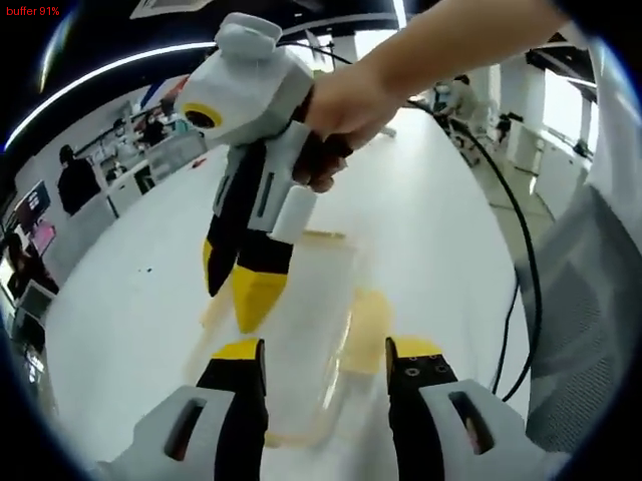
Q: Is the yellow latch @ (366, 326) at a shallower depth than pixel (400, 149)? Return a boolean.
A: true
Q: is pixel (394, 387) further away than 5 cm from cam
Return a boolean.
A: true
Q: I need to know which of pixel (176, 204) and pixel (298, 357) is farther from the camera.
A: pixel (176, 204)
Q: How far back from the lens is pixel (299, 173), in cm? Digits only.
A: 12.2
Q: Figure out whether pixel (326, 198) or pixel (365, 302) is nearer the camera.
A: pixel (365, 302)
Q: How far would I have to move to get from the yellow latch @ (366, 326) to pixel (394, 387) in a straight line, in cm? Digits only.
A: 13.5
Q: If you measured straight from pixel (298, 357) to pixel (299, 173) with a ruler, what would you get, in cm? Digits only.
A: 16.3
